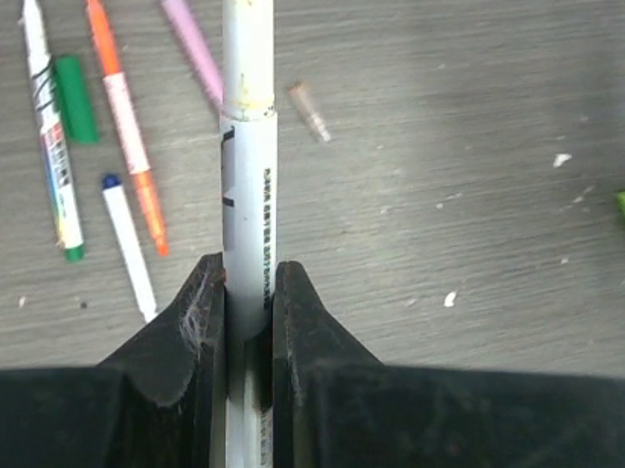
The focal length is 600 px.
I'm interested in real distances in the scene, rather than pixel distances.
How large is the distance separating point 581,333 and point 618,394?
398mm

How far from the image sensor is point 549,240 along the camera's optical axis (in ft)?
1.240

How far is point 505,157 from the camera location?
0.356 metres

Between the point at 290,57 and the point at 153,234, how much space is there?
0.376 ft

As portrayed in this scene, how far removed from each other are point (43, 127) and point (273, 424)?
0.720 ft

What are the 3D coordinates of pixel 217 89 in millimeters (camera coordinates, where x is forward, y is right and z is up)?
(288, -47, 71)

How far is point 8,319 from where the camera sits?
0.944ft

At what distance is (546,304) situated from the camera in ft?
1.270

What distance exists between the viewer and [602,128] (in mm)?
373

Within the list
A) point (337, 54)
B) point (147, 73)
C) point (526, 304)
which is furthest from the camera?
point (526, 304)

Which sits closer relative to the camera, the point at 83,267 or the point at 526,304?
the point at 83,267

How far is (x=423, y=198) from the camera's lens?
1.132ft

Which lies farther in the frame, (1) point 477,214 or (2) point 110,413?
(1) point 477,214

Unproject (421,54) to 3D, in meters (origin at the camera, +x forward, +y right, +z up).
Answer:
(0.326, 0.059, 0.098)

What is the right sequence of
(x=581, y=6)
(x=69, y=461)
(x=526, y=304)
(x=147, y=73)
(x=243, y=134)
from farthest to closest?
(x=526, y=304)
(x=581, y=6)
(x=147, y=73)
(x=243, y=134)
(x=69, y=461)

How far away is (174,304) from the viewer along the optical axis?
4.32 inches

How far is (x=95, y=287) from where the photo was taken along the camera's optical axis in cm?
29.8

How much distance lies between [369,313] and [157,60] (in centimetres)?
18.2

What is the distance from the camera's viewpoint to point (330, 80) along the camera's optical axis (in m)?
0.313

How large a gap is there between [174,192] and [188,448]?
0.238 meters

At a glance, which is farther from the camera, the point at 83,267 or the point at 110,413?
the point at 83,267

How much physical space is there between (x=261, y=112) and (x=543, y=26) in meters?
0.301

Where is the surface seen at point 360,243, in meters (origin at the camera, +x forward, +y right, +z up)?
(0.339, 0.026, -0.005)
